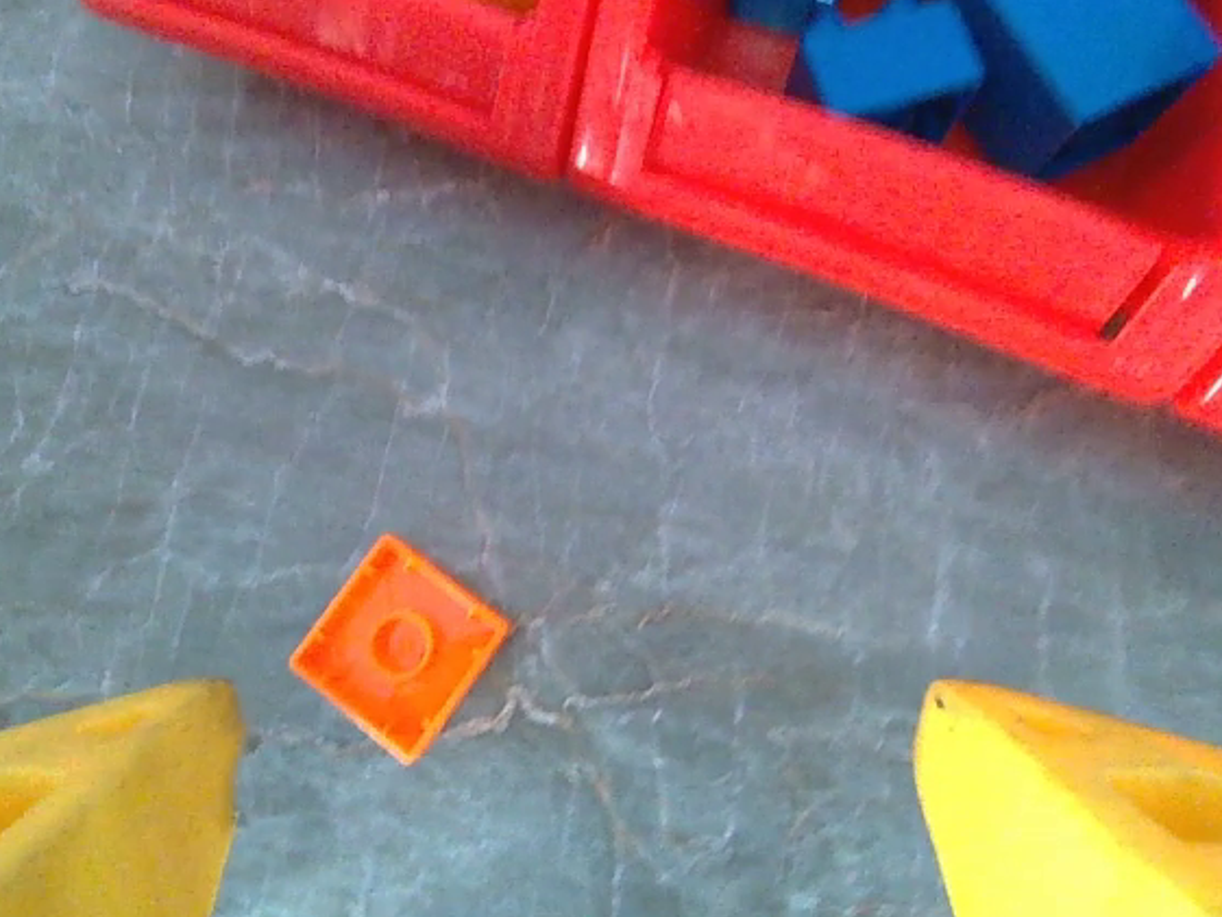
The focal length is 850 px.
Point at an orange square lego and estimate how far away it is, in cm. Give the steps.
Position in the image: (399, 645)
Endpoints: (349, 714), (452, 577)
Span in pixels = √((452 - 349)² + (714 - 577)²) = 171 px
True span ≈ 3.3 cm
Depth = focal length × true span / span in pixels = 850 × 3.3 / 171 = 16.4 cm
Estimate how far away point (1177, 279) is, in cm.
13.9
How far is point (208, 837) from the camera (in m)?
0.09
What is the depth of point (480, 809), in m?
0.17
